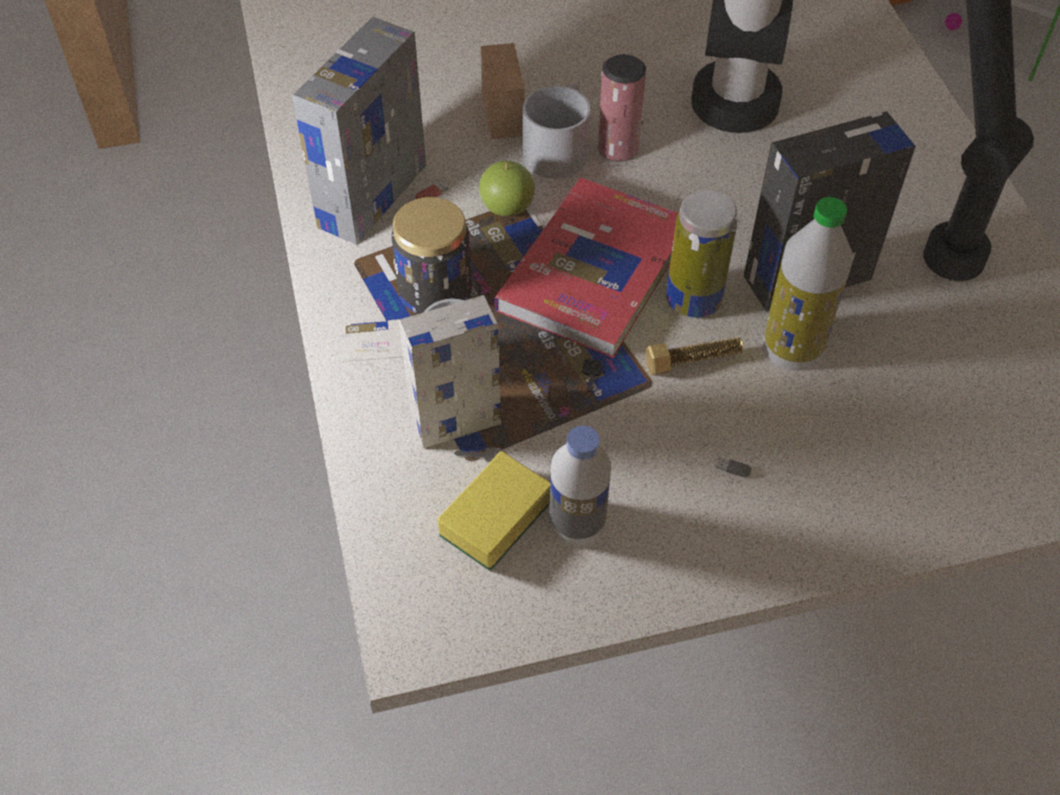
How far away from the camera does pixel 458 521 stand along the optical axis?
1250 millimetres

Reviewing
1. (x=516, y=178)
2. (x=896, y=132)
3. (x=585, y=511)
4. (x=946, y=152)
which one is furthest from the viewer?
(x=946, y=152)

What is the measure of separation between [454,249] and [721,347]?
0.32m

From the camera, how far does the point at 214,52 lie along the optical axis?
2.93 metres

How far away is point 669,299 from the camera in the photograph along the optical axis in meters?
1.45

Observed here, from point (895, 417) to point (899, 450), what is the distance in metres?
0.04

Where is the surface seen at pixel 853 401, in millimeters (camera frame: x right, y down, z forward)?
(357, 4, 1382)

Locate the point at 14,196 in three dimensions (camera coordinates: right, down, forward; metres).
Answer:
(-1.089, -0.425, 2.648)

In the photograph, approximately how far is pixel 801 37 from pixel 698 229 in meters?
0.57

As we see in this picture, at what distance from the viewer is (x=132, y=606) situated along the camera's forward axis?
6.833ft

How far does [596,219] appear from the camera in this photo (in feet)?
4.96

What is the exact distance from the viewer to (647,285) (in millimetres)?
1448

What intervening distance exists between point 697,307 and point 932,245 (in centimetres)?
29.7

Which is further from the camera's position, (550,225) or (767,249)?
(550,225)

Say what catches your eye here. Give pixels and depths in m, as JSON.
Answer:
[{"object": "USB stick", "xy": [432, 191], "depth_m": 1.563}, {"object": "box", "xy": [834, 170], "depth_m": 1.297}]

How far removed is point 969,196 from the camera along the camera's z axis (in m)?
1.40

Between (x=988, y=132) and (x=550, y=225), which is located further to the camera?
(x=550, y=225)

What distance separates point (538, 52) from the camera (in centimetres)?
173.4
